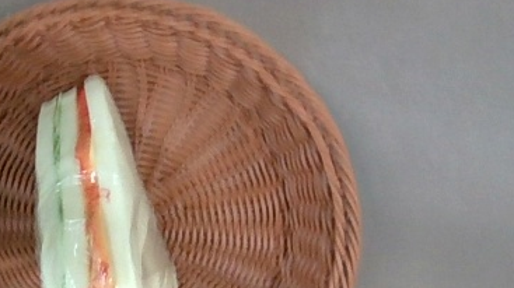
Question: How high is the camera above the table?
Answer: about 36.9 centimeters

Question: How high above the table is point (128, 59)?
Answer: about 2.2 centimeters

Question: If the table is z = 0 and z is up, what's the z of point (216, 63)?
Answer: about 3.1 centimeters

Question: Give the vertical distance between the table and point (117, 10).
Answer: about 5.1 centimeters

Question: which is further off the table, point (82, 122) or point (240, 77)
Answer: point (82, 122)

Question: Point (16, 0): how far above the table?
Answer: about 0.0 centimeters

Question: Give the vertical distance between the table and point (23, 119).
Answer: about 1.6 centimeters

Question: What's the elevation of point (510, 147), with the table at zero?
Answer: about 0.0 centimeters

